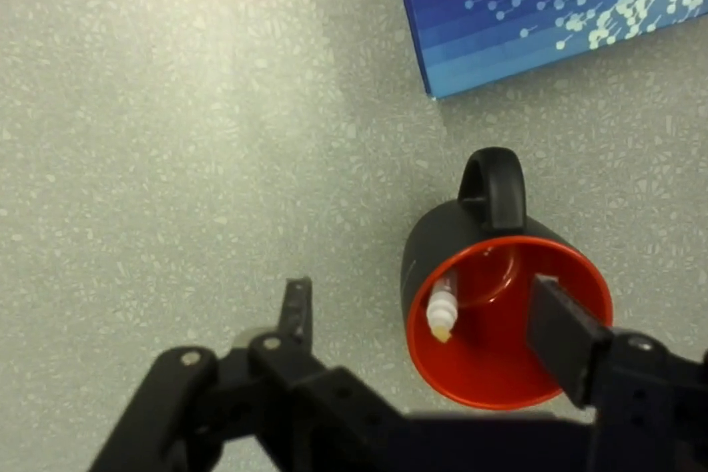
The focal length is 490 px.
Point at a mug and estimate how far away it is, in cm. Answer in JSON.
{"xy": [476, 241], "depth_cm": 20.3}
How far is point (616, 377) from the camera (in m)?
0.10
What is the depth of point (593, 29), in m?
0.21
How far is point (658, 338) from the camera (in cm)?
31.0
